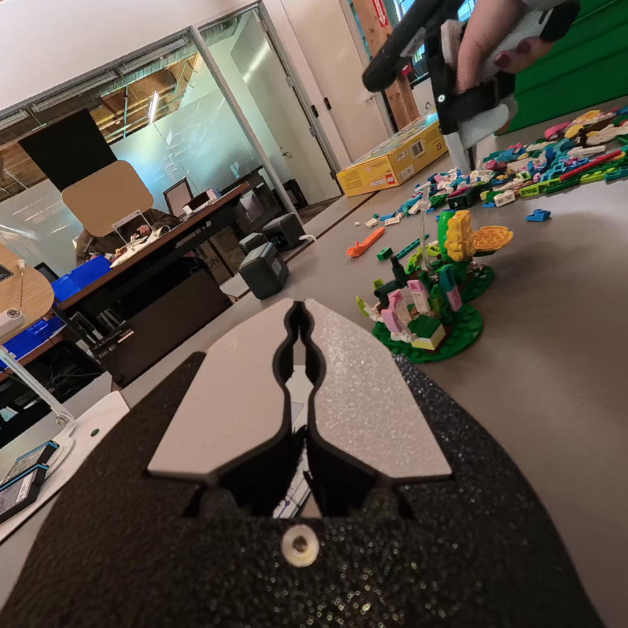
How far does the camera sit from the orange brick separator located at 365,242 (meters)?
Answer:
Maybe 0.444 m.
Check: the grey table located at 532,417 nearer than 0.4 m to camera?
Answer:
yes
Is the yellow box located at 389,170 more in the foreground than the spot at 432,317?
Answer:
no
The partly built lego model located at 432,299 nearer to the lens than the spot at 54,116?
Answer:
yes
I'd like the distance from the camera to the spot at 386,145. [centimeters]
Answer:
69.3 cm from the camera.
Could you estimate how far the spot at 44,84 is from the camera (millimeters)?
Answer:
2850 mm, roughly.
